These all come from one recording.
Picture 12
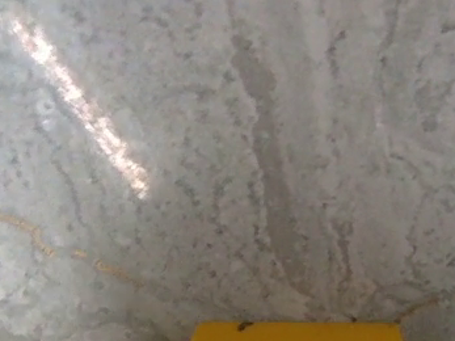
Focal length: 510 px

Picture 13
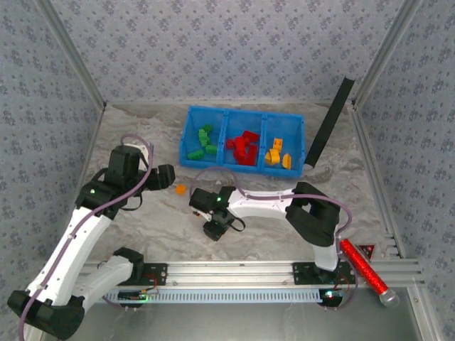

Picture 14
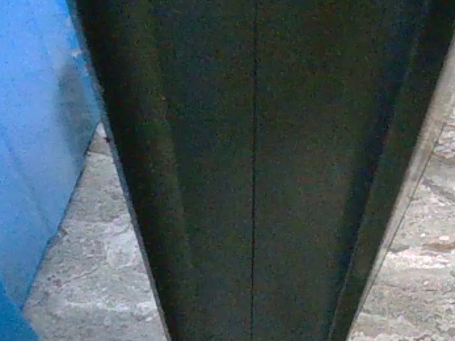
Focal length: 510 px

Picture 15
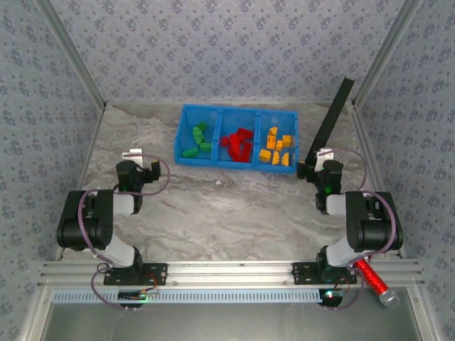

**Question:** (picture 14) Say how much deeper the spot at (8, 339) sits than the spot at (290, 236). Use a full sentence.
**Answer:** Subtracting the depth of the spot at (290, 236) from that of the spot at (8, 339) gives 5.8 cm.

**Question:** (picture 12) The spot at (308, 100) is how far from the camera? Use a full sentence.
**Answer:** The spot at (308, 100) sits 8.6 cm from the camera.

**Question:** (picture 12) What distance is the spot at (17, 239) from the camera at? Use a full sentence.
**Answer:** Seen from the camera, the spot at (17, 239) lies at a depth of 10.0 cm.

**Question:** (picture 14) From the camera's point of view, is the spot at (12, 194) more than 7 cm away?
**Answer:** yes

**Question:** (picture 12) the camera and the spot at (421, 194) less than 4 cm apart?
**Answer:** no

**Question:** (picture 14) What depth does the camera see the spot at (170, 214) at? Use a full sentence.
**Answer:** Seen from the camera, the spot at (170, 214) lies at a depth of 9.4 cm.

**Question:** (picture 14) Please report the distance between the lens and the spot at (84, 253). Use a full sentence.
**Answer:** The z-distance from the camera to the spot at (84, 253) is 18.7 cm.

